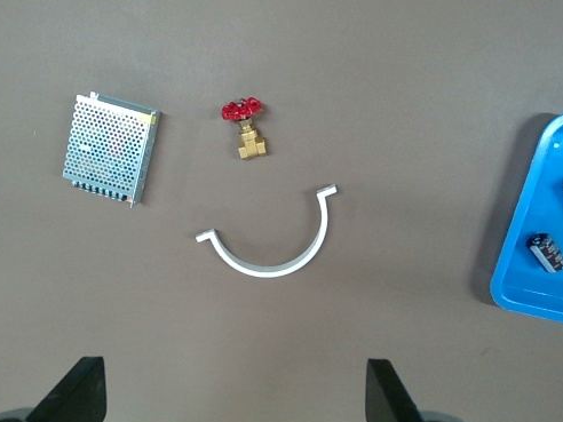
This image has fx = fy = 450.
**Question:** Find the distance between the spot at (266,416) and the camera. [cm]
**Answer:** 67.3

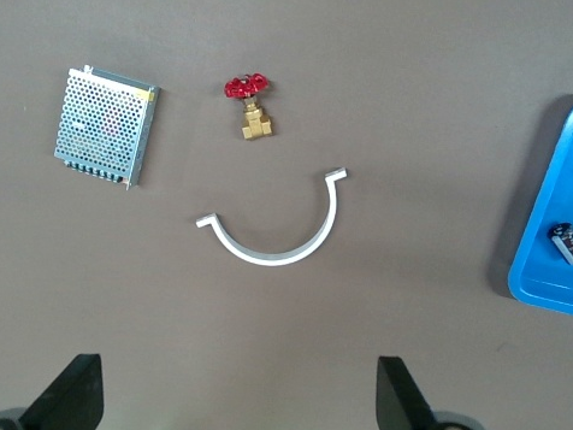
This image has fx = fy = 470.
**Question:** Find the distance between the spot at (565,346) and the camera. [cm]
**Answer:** 64.4

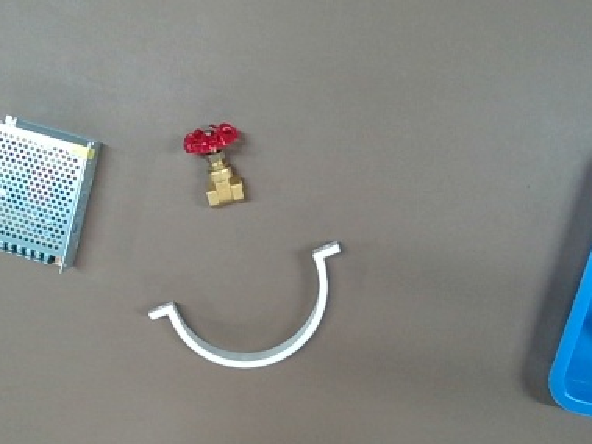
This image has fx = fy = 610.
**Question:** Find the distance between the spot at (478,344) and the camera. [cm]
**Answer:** 62.3

